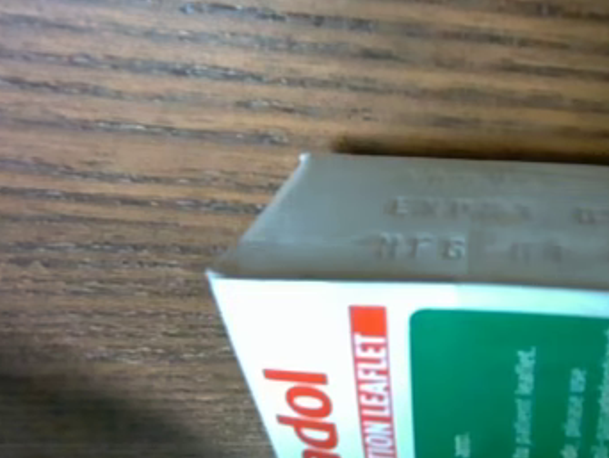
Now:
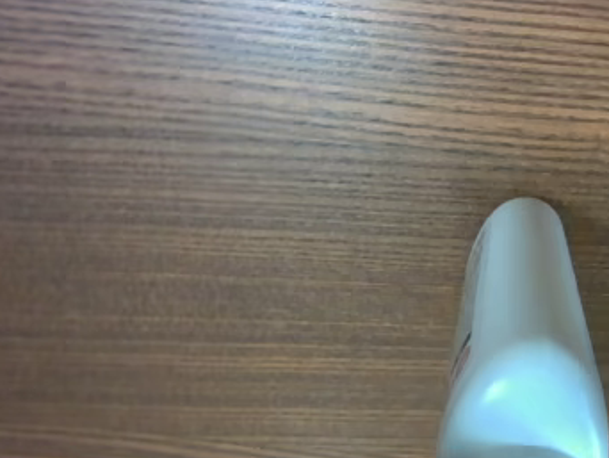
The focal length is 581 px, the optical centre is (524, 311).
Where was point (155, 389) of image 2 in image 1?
out of view
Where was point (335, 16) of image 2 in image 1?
out of view
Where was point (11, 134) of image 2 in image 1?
out of view
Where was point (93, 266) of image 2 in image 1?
out of view
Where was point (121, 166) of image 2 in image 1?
out of view
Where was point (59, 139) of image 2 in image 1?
out of view
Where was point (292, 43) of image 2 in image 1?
out of view
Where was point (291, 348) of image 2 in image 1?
out of view
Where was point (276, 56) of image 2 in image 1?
out of view
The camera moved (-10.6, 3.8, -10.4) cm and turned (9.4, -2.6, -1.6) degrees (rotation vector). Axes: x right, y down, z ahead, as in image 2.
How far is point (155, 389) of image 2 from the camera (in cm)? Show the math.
Same point in image 1: out of view, so can't triangulate
Depth ≈ 21.3 cm
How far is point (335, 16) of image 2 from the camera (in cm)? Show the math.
Same point in image 1: out of view, so can't triangulate
Depth ≈ 15.5 cm
